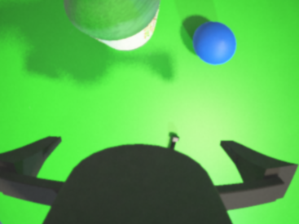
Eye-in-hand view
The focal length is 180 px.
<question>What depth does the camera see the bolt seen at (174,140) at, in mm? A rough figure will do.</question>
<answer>198 mm</answer>
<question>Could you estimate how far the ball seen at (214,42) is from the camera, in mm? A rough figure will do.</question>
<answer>142 mm</answer>
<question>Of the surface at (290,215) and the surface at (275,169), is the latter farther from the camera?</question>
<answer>Nope</answer>
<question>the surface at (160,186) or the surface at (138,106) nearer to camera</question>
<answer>The surface at (160,186)</answer>
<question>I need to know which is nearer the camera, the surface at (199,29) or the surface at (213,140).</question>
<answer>The surface at (199,29)</answer>
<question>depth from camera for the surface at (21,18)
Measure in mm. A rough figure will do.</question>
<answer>166 mm</answer>
